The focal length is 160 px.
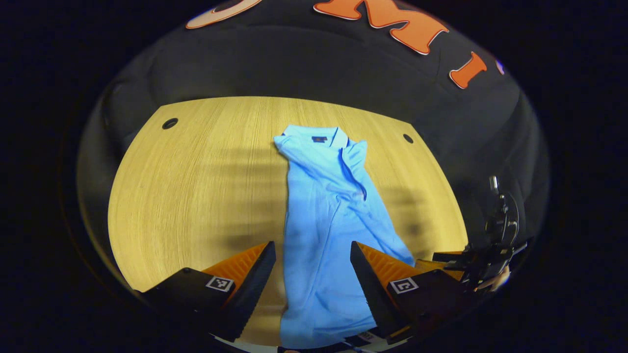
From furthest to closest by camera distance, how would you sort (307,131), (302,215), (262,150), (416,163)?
(416,163) → (307,131) → (262,150) → (302,215)

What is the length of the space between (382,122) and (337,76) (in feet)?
0.923

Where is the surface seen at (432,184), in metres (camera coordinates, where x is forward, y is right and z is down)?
(0.437, 0.416, 0.017)

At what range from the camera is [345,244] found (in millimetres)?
261

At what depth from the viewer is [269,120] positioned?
1.304 ft

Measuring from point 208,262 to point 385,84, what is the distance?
2.314ft

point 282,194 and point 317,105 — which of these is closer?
point 282,194

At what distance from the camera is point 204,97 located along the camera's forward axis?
362 millimetres

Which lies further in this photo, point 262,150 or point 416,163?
point 416,163

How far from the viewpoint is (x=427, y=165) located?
488mm

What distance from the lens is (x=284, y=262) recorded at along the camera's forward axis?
0.729 feet

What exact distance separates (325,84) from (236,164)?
374 mm

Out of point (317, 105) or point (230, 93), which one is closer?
point (230, 93)

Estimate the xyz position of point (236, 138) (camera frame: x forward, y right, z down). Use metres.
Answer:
(0.337, -0.190, -0.116)

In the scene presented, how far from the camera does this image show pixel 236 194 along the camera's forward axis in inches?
10.50

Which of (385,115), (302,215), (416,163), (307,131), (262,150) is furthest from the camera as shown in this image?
(385,115)

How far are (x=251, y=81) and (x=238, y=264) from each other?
1.649ft

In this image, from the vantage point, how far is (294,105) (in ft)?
1.532

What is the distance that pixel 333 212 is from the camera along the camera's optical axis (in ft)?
0.944

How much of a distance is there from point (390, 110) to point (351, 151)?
14.38 inches

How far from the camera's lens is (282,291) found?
191 mm

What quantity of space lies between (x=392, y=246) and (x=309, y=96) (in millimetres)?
531

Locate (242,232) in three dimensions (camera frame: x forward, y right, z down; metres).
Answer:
(0.233, -0.123, 0.102)
